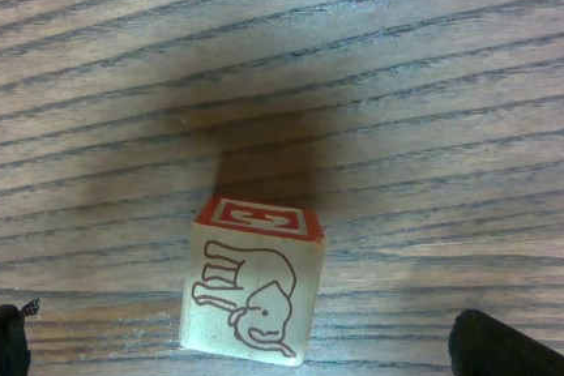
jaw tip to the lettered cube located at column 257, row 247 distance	0.8 in
